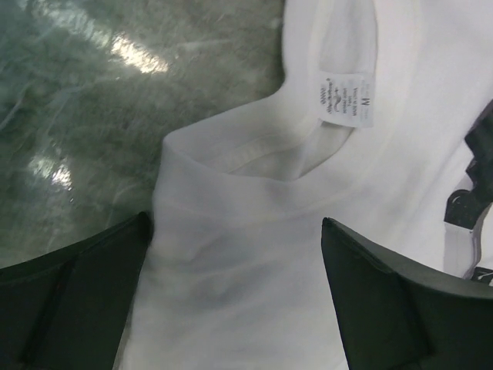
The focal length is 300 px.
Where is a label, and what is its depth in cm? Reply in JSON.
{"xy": [344, 99], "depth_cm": 16.7}
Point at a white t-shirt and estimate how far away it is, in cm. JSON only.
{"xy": [233, 296], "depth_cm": 18.1}
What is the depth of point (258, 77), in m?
0.15
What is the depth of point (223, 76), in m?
0.15
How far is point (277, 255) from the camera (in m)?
0.18
